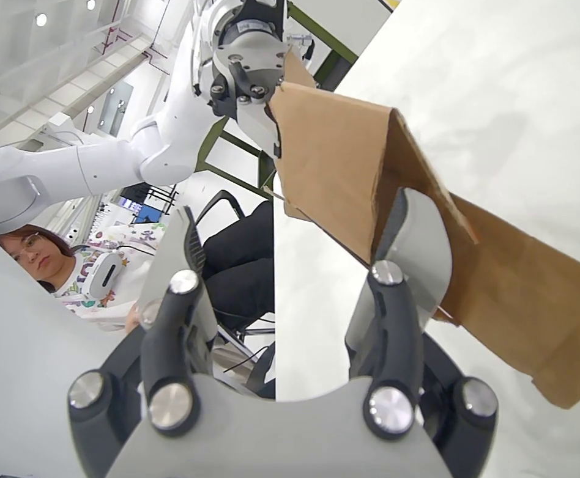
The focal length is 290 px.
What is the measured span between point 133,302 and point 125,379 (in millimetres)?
966

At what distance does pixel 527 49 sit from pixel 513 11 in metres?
0.069

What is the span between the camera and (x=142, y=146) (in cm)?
49.6

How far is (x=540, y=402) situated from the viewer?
0.587 ft

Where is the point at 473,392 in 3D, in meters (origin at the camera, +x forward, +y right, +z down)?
(0.074, 0.046, 0.039)

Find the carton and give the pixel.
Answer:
(333,153)

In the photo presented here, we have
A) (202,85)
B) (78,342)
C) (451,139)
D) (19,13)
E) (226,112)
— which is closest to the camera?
(226,112)

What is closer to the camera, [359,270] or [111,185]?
[359,270]

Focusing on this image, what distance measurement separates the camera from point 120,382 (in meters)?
0.078

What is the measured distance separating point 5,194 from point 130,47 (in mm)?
7055

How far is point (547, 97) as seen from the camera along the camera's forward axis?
0.220m

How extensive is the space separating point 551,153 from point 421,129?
0.155 m

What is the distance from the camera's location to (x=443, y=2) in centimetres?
36.7

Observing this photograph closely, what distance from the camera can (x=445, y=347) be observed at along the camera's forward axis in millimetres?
246

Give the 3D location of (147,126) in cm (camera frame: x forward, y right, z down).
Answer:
(49.4, -25.2, -19.8)

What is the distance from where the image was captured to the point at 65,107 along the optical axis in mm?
4754

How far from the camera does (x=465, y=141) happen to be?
283 millimetres

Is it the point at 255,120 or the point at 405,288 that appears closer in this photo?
the point at 405,288
